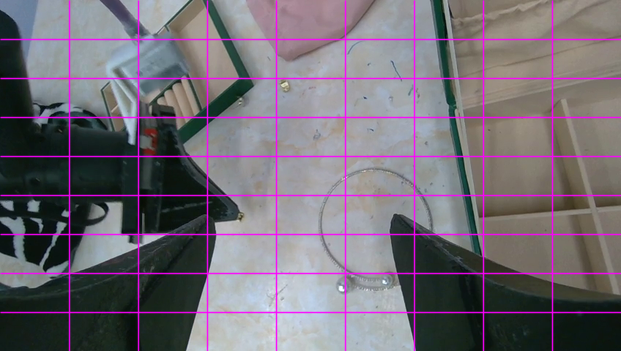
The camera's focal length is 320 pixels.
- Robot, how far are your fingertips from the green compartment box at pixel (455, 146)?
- 5.5 inches
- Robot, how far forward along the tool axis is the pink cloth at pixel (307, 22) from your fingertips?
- 10.6 inches
